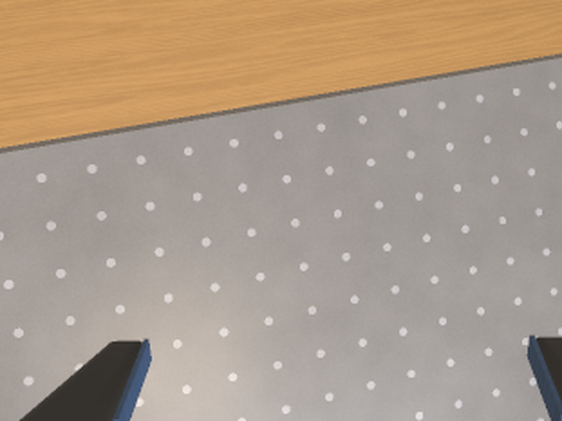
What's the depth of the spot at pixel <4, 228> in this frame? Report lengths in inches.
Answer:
The depth is 10 in.
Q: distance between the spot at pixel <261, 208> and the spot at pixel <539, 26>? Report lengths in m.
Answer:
Estimated: 0.91 m.
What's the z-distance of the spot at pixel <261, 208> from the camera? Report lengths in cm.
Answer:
Roughly 27 cm from the viewpoint.
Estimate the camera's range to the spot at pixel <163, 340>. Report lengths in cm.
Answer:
26 cm or so.
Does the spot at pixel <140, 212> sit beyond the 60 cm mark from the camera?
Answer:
no
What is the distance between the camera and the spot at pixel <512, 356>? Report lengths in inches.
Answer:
I'd say 11 in.
